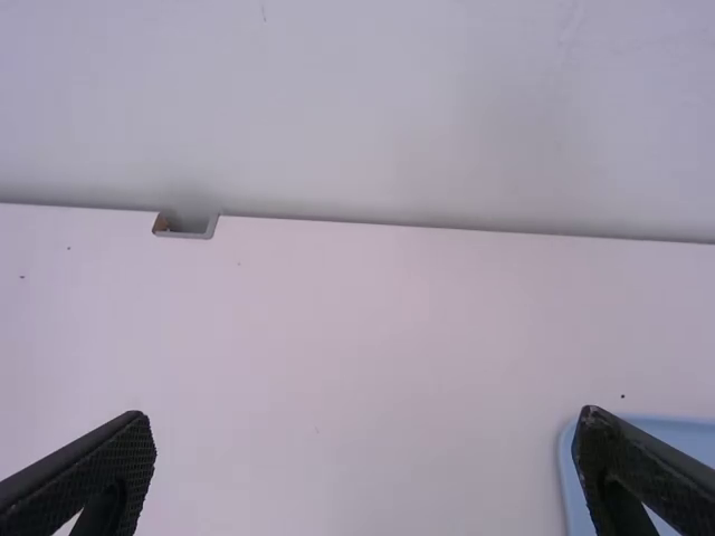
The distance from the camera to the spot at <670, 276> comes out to 41.7 cm.
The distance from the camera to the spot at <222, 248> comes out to 44.0 cm.
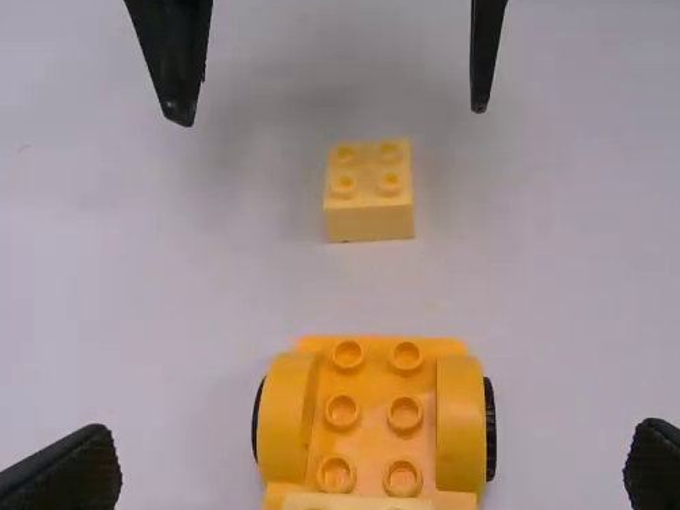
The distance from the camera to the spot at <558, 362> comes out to 16.1 cm.
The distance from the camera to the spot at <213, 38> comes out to 31.2 cm.
